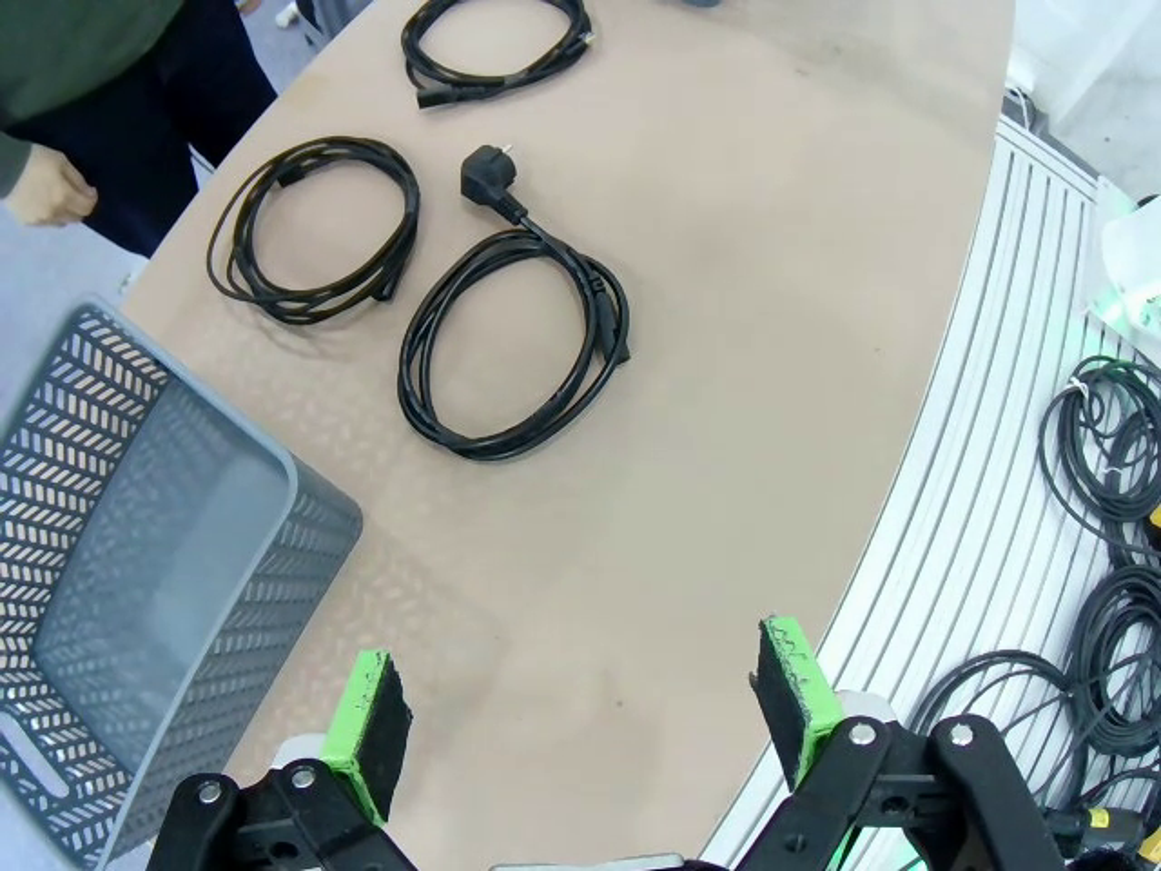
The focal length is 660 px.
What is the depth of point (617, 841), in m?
0.367
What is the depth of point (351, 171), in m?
0.474
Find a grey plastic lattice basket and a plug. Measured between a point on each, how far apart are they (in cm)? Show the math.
Grey plastic lattice basket: pixel (175, 548), depth ≈ 40.5 cm
Plug: pixel (490, 171), depth ≈ 43.5 cm
Difference in the image plane ≈ 35.2 cm
Depth difference = 43.5 - 40.5 = 3.0 cm
Total distance = √(difference in the image plane² + depth difference²) = √(35.2² + 3.0²) = 35.3 cm
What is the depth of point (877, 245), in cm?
45.5
